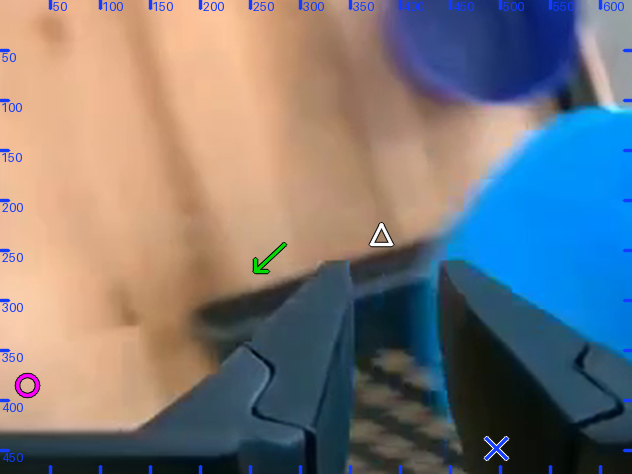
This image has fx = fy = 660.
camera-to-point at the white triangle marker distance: 36.9 cm
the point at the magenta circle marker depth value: 31.9 cm
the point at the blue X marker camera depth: 8.1 cm
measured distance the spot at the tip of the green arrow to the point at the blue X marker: 27.4 cm
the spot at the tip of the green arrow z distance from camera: 35.0 cm
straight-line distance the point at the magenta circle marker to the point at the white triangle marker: 19.1 cm
